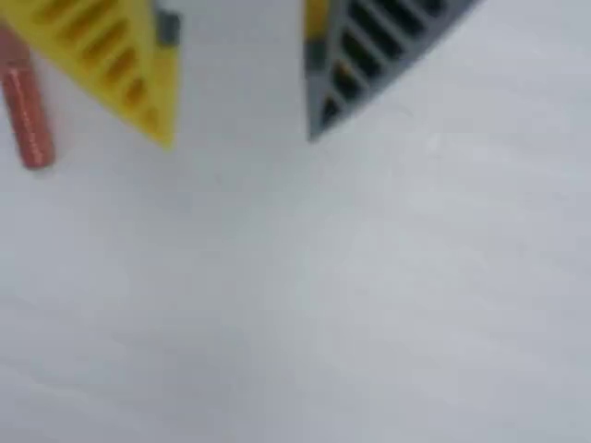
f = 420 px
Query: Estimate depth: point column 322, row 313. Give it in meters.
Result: 0.203 m
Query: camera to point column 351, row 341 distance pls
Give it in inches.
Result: 8.0 in
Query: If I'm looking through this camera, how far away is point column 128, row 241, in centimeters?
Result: 20.3 cm
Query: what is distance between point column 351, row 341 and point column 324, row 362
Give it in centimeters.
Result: 1.7 cm
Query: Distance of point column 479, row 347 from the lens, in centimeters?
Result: 20.1 cm
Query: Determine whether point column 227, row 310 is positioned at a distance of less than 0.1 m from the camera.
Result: no
